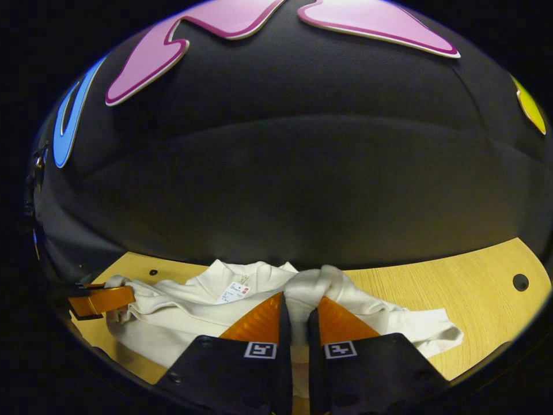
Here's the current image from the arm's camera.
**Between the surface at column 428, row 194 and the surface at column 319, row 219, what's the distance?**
Roughly 4.9 inches

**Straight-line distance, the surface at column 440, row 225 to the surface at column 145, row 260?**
Roughly 24.7 inches

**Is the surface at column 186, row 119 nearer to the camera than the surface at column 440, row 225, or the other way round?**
The surface at column 186, row 119

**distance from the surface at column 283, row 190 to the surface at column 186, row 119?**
Roughly 4.7 inches

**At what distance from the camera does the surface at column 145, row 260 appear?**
Roughly 15.4 inches

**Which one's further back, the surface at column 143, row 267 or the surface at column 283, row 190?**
The surface at column 143, row 267

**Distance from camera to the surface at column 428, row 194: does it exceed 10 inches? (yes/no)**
No

